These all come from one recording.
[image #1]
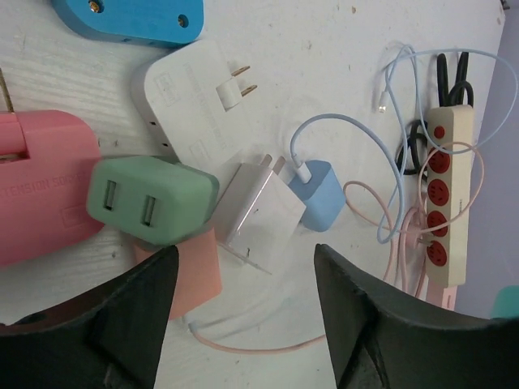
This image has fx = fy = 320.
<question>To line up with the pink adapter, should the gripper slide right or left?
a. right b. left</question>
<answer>b</answer>
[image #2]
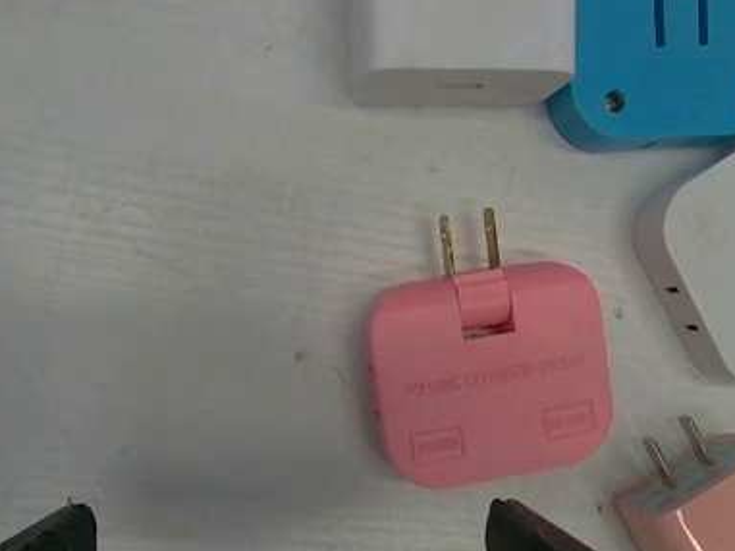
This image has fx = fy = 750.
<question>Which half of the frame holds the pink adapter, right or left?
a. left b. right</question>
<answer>b</answer>
